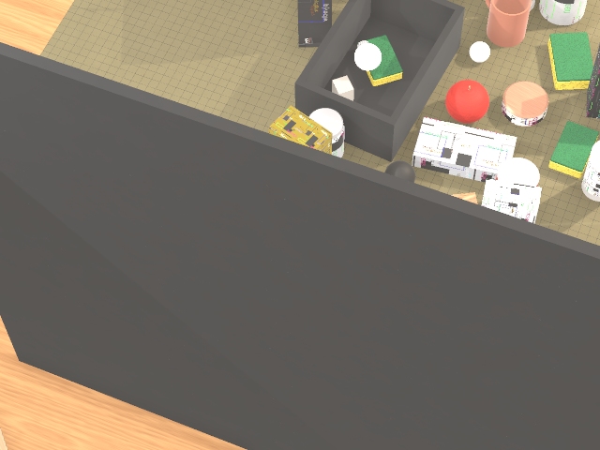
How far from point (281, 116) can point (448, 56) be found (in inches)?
15.93

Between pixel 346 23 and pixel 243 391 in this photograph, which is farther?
pixel 243 391

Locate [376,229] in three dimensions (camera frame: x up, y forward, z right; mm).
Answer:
(-6, 2178, 113)

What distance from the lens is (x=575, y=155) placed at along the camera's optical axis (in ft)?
8.77

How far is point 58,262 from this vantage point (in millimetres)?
2755

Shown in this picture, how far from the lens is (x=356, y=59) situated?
2727mm

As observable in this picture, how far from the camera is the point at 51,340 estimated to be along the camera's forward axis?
3.12 meters

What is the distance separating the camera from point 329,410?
282.6 cm

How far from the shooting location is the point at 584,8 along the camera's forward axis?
284.5cm

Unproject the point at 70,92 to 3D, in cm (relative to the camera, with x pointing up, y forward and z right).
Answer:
(19.9, 220.3, -34.4)

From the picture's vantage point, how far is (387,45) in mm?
2803

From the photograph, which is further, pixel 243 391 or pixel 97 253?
pixel 243 391

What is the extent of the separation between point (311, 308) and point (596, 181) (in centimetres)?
56.5

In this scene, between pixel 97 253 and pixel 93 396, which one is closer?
pixel 97 253

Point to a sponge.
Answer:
[386, 65]

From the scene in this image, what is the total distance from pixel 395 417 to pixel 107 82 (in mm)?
926

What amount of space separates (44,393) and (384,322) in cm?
112.9

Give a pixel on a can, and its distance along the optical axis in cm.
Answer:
(524, 103), 272.5 cm

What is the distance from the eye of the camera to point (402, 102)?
2.63m
